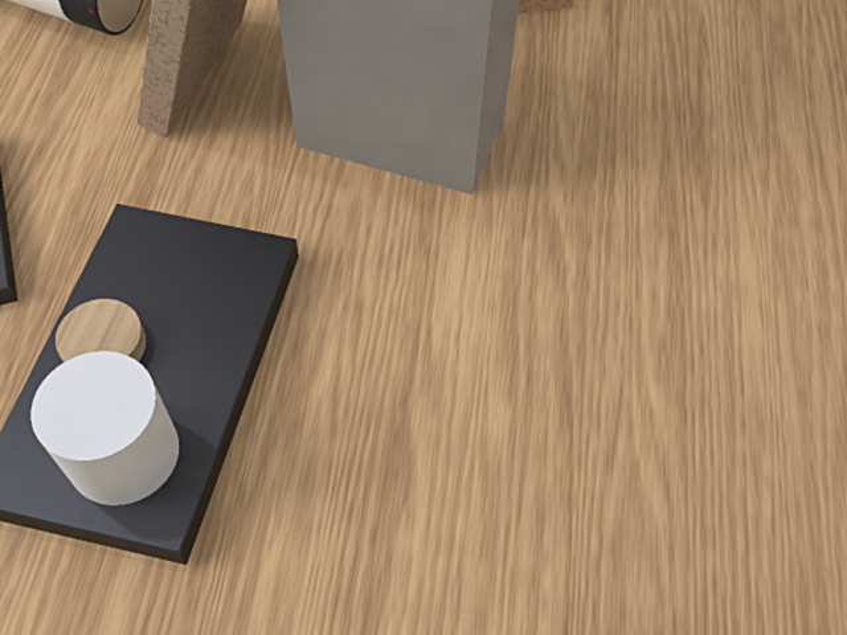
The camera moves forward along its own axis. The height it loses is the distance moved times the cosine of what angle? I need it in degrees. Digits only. 32
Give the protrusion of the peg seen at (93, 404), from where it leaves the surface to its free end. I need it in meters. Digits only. 0.032
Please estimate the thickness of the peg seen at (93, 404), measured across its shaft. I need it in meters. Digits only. 0.033
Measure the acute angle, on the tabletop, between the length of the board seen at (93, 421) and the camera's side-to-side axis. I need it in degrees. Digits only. 77
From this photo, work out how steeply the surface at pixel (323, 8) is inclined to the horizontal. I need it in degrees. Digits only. 90
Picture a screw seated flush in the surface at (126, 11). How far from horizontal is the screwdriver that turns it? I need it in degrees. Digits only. 0
